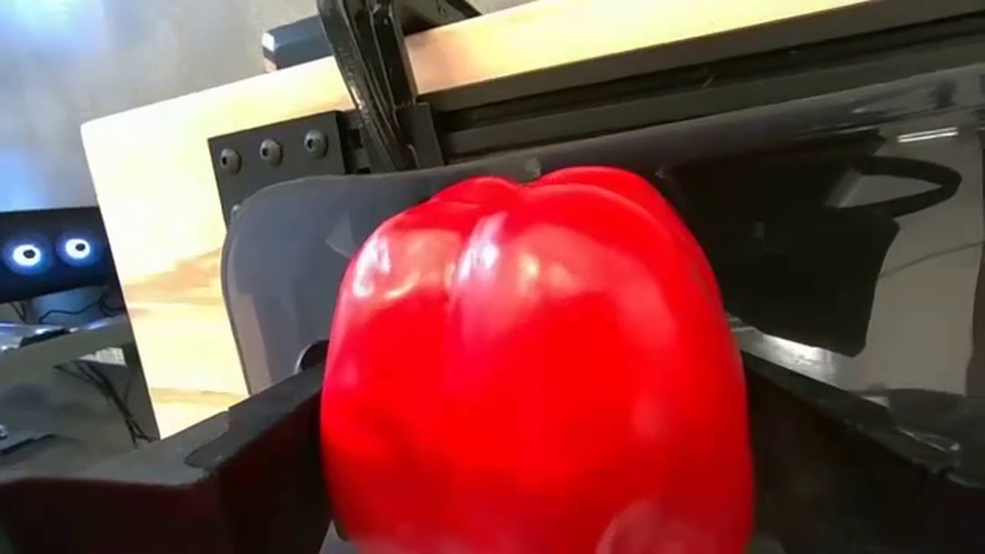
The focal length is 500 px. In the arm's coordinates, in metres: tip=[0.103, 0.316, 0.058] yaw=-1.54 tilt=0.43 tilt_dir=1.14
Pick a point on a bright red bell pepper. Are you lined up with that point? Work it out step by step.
Bright red bell pepper: at (530, 354)
Where the gripper would land: (542, 369)
Gap right in the image ≈ 0.009 m (as if seen from straight overhead; perspective puts the point's pixel left of the landing spot)
Gap up in the image ≈ 0.015 m
Image right, in the arm's axes = (cos(yaw), sin(yaw)) = (cos(-1.54), sin(-1.54)) = (0.031, -1.000)
Image up, in the arm's axes = (-sin(yaw), cos(yaw)) = (1.000, 0.031)
Move = gap right × image right + gap up × image up = 0.009 × (0.031, -1.000) + 0.015 × (1.000, 0.031) = (0.015, -0.009) m
New position = tip + move = (0.103, 0.316) + (0.015, -0.009) = (0.118, 0.307) m
Length of the move = √(0.015² + (-0.009)²) = 0.017 m
Lined up (within 0.02 m)? 0.017 < 0.02, so yes
